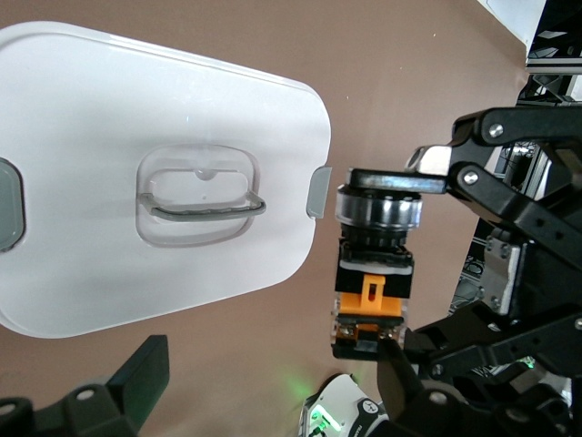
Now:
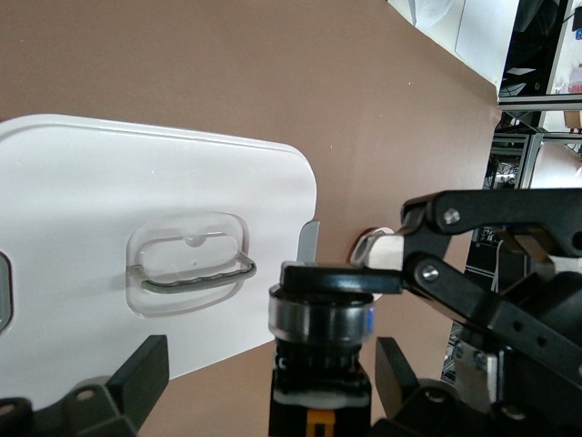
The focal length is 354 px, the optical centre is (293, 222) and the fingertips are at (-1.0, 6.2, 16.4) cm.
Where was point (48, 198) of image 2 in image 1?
[57, 112]
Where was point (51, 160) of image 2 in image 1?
[60, 73]
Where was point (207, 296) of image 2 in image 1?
[217, 232]
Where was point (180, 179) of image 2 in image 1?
[192, 108]
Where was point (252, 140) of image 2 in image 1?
[268, 74]
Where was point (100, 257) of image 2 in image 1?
[110, 180]
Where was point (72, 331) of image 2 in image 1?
[83, 252]
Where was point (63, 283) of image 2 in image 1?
[73, 203]
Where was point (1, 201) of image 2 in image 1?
[10, 111]
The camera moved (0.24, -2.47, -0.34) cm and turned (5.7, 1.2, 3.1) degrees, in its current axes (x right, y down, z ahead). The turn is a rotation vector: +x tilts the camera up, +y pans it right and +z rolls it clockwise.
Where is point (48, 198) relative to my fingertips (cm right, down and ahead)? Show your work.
Same point in image 1: (57, 112)
Lens distortion: small
Corrected for the turn = (57, 112) rotated by (-5.7, -1.2, -3.1) degrees = (47, 161)
Shift in y = 161 - 198 = -37 px
Pixels from centre = 161 - 222 = -61 px
Depth = (focal length × move down - pixels from centre × move ahead) / shift = (354 × (-2.47) - (-61) × (-0.34)) / (-37) = (-874.38 - 20.74) / (-37) = -895.12 / (-37) = 24.2 cm
Right of the camera ≈ -17.0 cm
Down from the camera ≈ -1.7 cm
Offset = (right, down, depth) - fingertips = (-17.0, -1.7, 24.2) - (-1.0, 6.2, 16.4) = (-16.0, -7.9, 7.8) cm
Would the fingertips close on that exact spot? no
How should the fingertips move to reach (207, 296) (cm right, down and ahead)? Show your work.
Same point in image 1: (217, 232)
Lens distortion: small
Corrected for the turn = (217, 232) rotated by (-5.7, -1.2, -3.1) degrees = (210, 272)
Shift in y = 272 - 296 = -24 px
Pixels from centre = 272 - 222 = 50 px
Depth = (focal length × move down - pixels from centre × move ahead) / shift = (354 × (-2.47) - 50 × (-0.34)) / (-24) = (-874.38 - (-17)) / (-24) = -857.38 / (-24) = 35.7 cm
Right of the camera = (x - centre x) × depth / focal length = (207 - 293) × 35.7 / 354 = -8.7 cm
Down from the camera = (y - centre y) × depth / focal length = (296 - 222) × 35.7 / 354 = 7.5 cm
Offset = (right, down, depth) - fingertips = (-8.7, 7.5, 35.7) - (-1.0, 6.2, 16.4) = (-7.7, 1.3, 19.3) cm
Would the fingertips close on that exact spot? no
